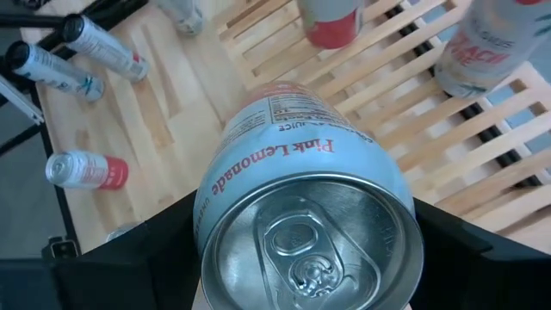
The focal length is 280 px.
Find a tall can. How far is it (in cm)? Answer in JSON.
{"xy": [505, 25], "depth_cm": 16.9}
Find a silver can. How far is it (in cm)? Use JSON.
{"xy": [190, 21], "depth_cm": 53.4}
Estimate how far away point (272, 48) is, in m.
0.336
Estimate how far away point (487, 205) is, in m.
0.253
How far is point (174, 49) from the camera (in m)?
0.582
